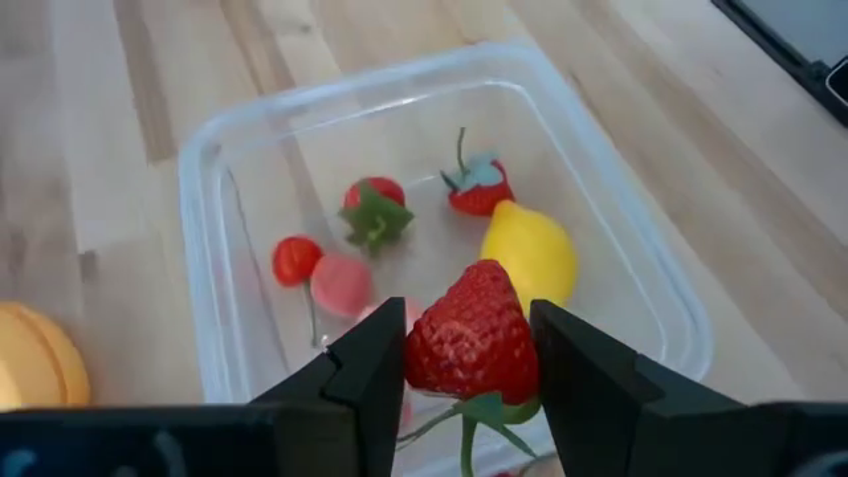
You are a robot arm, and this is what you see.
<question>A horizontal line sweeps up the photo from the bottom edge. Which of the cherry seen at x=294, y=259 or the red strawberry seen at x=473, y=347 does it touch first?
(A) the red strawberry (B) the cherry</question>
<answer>(A)</answer>
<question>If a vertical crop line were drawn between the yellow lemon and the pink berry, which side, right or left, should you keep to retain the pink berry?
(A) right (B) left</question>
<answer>(B)</answer>
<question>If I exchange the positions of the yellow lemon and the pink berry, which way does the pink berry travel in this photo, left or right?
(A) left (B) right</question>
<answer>(B)</answer>
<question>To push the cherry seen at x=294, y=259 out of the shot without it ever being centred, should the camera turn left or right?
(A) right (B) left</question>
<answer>(A)</answer>
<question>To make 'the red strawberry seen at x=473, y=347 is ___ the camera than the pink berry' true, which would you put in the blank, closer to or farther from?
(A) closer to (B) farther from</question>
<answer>(A)</answer>
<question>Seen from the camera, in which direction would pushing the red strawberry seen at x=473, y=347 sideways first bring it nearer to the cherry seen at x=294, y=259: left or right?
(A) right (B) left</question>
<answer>(B)</answer>
